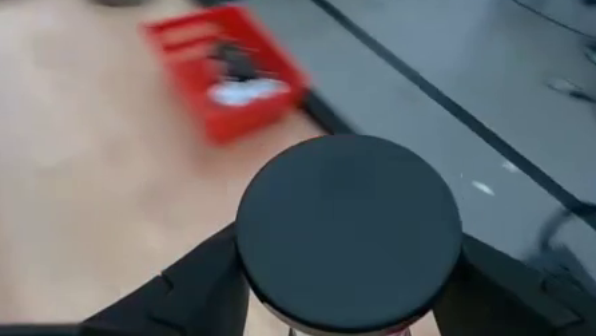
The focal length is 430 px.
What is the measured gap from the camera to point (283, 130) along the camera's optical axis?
17.67 inches

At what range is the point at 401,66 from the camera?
1.885 meters

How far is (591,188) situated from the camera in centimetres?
157.0

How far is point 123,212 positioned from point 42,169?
0.091m

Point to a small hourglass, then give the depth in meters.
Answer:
(348, 321), 0.075 meters

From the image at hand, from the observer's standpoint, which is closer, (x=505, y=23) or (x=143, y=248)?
(x=143, y=248)

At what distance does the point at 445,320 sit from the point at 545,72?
223.4cm

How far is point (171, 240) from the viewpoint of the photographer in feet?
1.181

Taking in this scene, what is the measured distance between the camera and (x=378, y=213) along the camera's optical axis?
0.085 meters

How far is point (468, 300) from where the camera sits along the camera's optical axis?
0.080 m

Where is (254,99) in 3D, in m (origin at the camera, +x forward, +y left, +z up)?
(0.397, 0.040, 0.063)

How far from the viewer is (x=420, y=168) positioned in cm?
9.0

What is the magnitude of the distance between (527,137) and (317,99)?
1.523 meters

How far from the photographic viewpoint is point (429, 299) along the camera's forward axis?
7.6 centimetres

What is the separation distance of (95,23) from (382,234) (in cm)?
54.7

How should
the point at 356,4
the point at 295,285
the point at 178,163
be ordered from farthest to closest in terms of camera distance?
the point at 356,4 > the point at 178,163 > the point at 295,285

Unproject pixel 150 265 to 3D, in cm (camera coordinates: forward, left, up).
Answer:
(34.4, 11.8, -7.8)

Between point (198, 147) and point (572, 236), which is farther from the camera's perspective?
point (572, 236)

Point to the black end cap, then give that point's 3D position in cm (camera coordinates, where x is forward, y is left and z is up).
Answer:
[348, 236], at (8.3, -1.0, -1.3)
